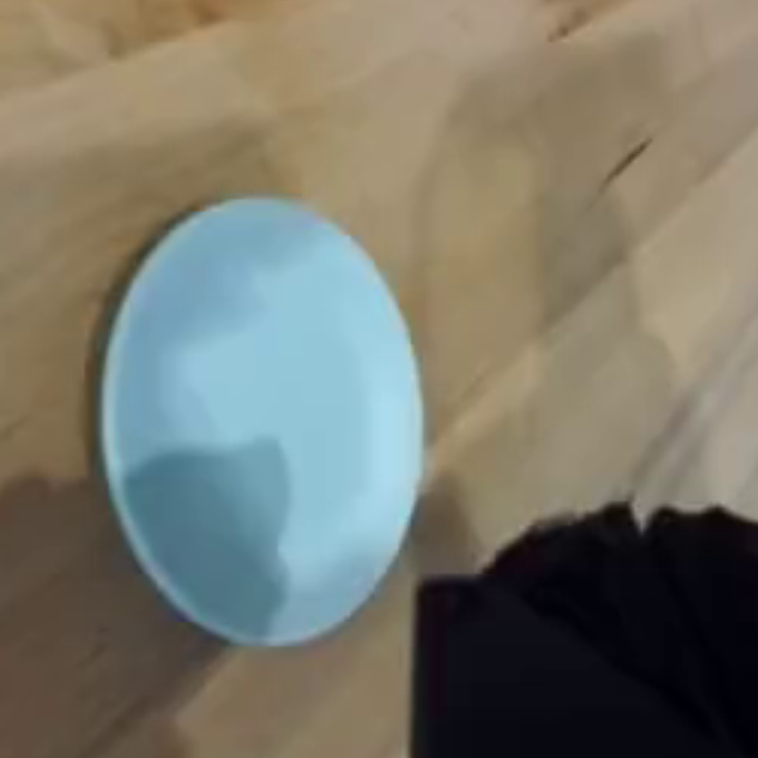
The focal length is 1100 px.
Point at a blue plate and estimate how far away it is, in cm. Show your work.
Pixel: (261, 366)
Opposite edges: (247, 200), (277, 646)
Span in the image = sqrt((277 - 247)^2 + (646 - 200)^2) = 447 px
Actual span ≈ 11.2 cm
Distance = focal length * actual span / span in the image = 1100 * 11.2 / 447 = 27.6 cm
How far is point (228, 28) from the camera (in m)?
0.28
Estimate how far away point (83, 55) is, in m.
0.25
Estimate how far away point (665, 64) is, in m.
0.49
